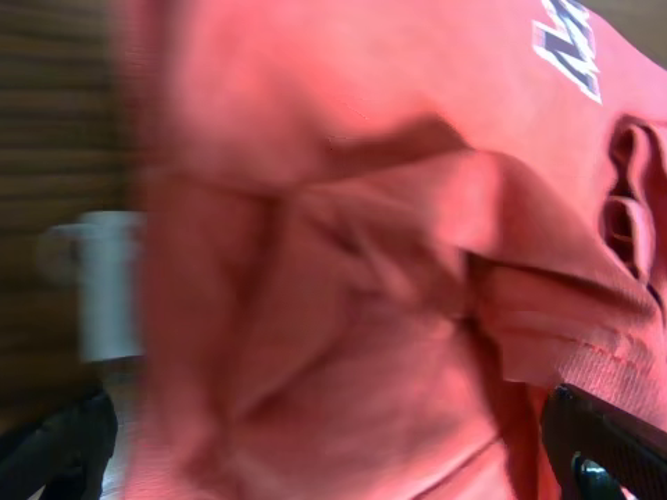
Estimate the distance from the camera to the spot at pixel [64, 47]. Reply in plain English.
The spot at pixel [64, 47] is at a depth of 9.6 cm.
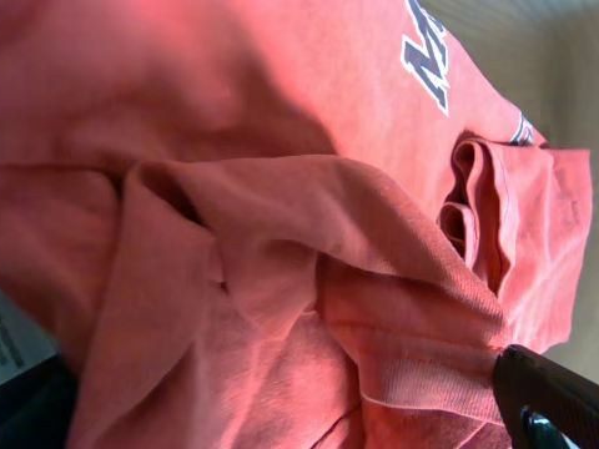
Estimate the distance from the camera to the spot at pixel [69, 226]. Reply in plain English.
The spot at pixel [69, 226] is at a depth of 8.2 cm.
